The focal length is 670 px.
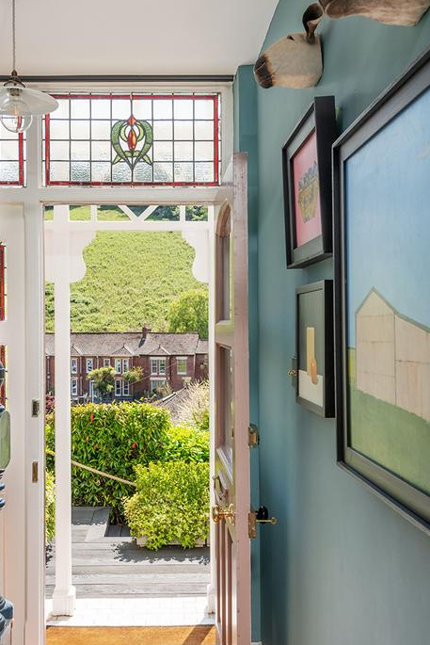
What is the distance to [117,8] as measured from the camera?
2405 millimetres

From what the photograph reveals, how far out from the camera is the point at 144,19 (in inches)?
98.5

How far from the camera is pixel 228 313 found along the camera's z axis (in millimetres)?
2551

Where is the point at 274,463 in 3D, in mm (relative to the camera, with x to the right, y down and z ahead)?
(218, 522, 2470)

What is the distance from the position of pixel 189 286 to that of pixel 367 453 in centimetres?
643

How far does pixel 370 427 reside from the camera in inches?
47.4

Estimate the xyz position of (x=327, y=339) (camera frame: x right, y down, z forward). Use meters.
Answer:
(0.26, 0.04, 1.58)

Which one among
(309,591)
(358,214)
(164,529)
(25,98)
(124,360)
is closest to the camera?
(358,214)

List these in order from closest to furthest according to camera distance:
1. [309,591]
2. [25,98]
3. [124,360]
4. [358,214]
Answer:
[358,214], [309,591], [25,98], [124,360]

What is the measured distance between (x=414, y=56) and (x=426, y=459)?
24.5 inches

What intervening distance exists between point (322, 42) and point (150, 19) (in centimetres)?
103

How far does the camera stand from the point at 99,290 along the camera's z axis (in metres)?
7.59

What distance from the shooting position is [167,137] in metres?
3.10

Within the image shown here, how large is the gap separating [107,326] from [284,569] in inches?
213

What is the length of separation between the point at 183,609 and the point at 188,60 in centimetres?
270

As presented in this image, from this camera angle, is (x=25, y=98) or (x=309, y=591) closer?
(x=309, y=591)

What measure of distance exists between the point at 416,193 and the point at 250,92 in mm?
2052

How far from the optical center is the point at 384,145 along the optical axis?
1136mm

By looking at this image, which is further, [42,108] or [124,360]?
[124,360]

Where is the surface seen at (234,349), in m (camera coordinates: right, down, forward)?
(0.06, 0.08, 2.06)

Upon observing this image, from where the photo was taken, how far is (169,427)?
637 cm

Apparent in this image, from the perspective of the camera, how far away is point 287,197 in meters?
1.96
